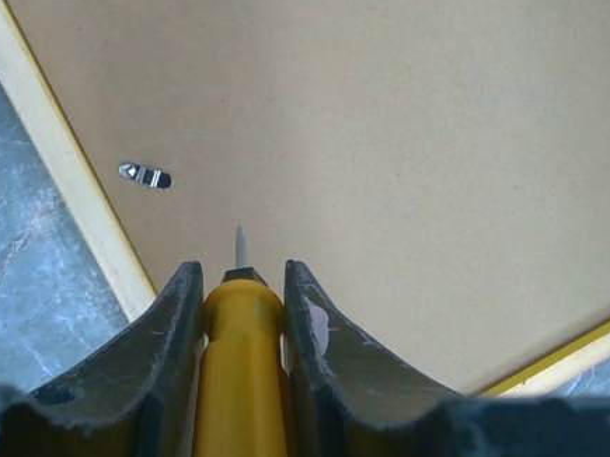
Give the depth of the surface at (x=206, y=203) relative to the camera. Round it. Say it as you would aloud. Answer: Eleven inches.
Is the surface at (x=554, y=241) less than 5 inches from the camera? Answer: No.
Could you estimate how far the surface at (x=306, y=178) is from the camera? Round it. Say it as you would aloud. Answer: Eleven inches.
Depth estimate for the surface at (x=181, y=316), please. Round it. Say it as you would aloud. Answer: Four inches.
